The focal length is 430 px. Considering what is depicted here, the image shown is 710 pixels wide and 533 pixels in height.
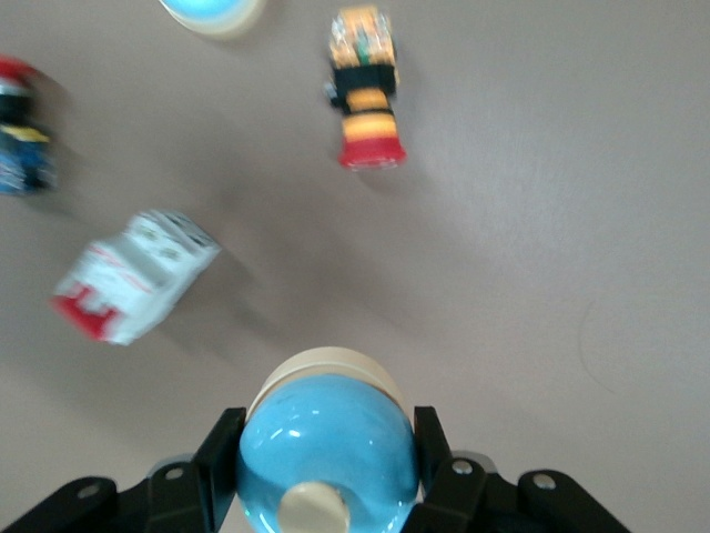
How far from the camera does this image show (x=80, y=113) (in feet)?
0.883

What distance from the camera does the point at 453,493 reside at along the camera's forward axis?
0.330 feet

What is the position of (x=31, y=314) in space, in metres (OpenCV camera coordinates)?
(-0.235, 0.034, 0.306)

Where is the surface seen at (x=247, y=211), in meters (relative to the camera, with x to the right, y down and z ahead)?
(-0.070, -0.036, 0.274)

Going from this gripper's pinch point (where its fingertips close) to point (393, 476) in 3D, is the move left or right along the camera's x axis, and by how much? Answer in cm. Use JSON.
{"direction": "right", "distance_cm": 2.1}

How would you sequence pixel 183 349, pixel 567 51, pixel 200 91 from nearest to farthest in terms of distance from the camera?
pixel 567 51, pixel 200 91, pixel 183 349

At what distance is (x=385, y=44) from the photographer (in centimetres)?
21.9

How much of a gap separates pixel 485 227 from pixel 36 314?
318 mm

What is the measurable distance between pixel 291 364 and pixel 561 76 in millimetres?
216

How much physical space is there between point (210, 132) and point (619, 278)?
0.877 ft

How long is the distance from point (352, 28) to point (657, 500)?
0.358 m

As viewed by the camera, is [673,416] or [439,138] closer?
[439,138]

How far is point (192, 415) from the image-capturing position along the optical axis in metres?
0.313

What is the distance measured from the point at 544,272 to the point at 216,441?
0.702ft

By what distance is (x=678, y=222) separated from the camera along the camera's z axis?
25.0 centimetres

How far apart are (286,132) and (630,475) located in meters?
0.321

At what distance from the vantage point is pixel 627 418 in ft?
0.921

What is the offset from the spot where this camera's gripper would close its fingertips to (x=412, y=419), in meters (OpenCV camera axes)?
(0.048, 0.043, 0.128)

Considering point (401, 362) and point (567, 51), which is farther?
point (401, 362)

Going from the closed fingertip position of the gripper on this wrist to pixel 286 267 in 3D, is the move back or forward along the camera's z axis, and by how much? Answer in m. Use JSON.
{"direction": "forward", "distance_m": 0.117}

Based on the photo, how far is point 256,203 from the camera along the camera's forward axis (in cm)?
27.3

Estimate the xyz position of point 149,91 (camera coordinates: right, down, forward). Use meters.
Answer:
(-0.128, -0.109, 0.262)

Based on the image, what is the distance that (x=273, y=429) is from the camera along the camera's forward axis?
0.407ft

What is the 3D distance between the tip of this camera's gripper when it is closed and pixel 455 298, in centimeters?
13.9

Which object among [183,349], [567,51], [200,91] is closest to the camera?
[567,51]

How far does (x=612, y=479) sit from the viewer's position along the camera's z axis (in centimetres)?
29.2
